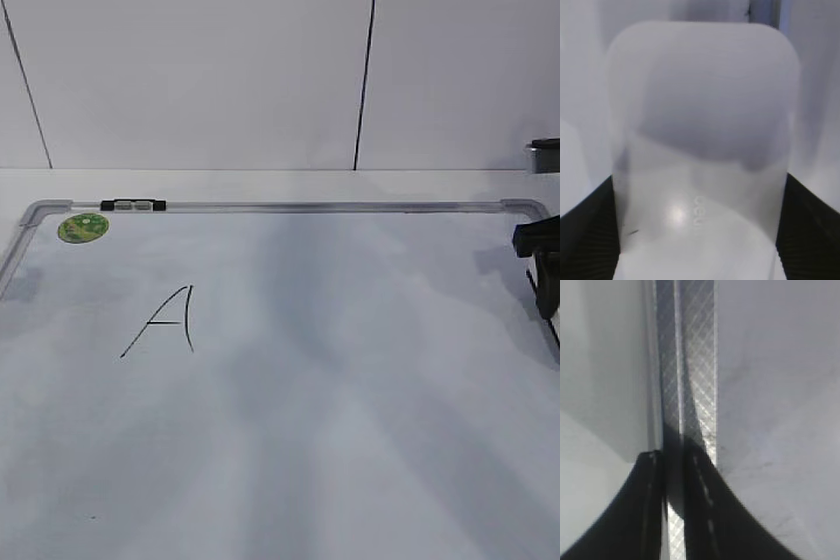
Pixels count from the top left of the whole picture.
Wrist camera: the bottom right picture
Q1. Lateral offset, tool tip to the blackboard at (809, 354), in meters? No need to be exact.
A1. Should be 0.04 meters to the right.

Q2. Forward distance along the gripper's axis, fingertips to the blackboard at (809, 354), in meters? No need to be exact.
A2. The blackboard at (809, 354): 0.01 meters.

